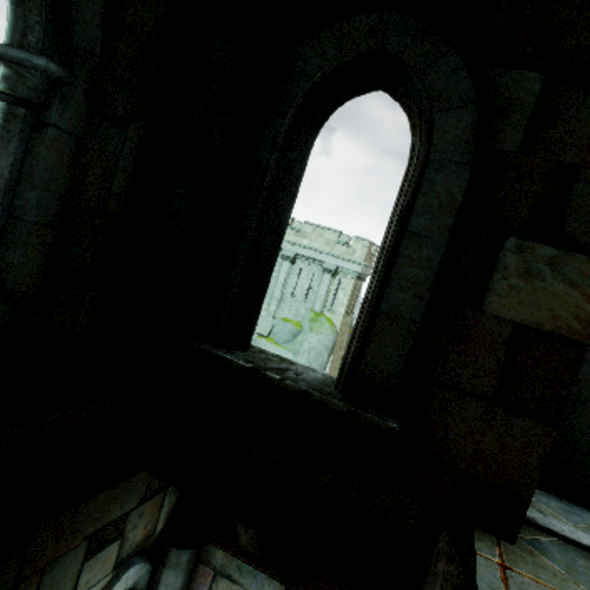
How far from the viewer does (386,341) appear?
299 cm

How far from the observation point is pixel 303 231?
37520 mm

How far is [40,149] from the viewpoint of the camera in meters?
2.31

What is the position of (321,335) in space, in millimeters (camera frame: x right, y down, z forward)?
(1641, 2634, 36153)

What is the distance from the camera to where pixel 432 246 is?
293 cm

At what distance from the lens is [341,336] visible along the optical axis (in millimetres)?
38244

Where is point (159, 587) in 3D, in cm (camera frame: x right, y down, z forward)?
(-125, 266, 483)

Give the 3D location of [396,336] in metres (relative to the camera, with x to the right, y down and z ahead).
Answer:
(0.54, 0.22, 2.97)

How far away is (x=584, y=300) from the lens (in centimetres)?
276

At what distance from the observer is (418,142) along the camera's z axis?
120 inches

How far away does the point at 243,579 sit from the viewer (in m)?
4.91

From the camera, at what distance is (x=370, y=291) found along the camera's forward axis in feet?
10.3
